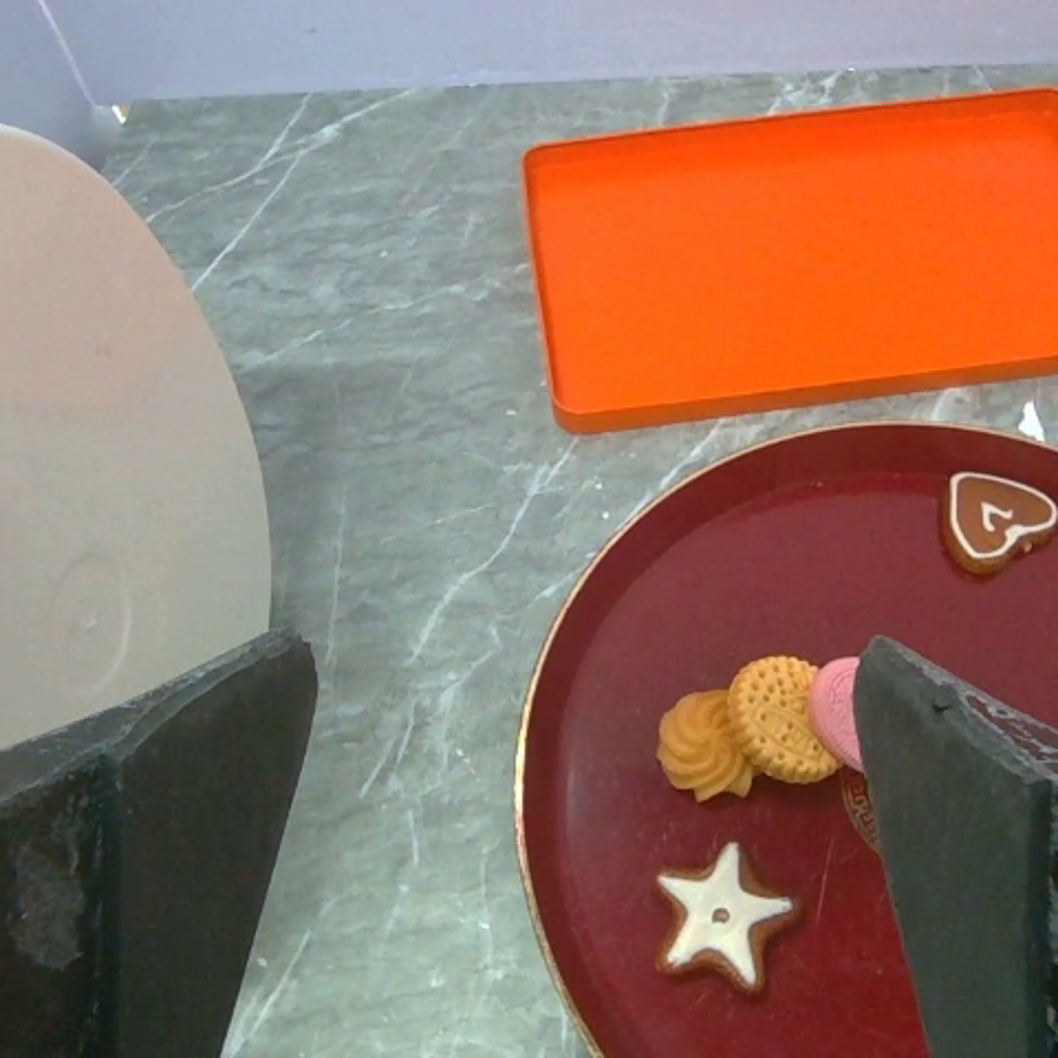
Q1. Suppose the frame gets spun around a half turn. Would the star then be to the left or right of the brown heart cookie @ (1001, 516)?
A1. right

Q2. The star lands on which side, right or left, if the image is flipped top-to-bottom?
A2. right

